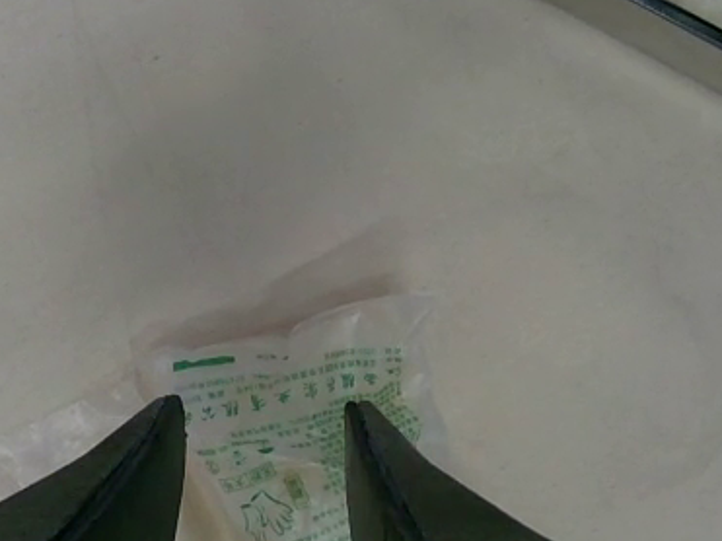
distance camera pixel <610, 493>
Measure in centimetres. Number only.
28.5

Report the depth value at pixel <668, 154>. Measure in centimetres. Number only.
27.1

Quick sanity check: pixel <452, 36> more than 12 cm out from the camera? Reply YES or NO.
YES

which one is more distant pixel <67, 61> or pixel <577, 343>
pixel <577, 343>

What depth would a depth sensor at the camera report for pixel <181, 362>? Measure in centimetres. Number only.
22.5

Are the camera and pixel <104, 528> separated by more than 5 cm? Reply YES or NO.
YES

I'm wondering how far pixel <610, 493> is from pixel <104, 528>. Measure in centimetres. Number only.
24.1

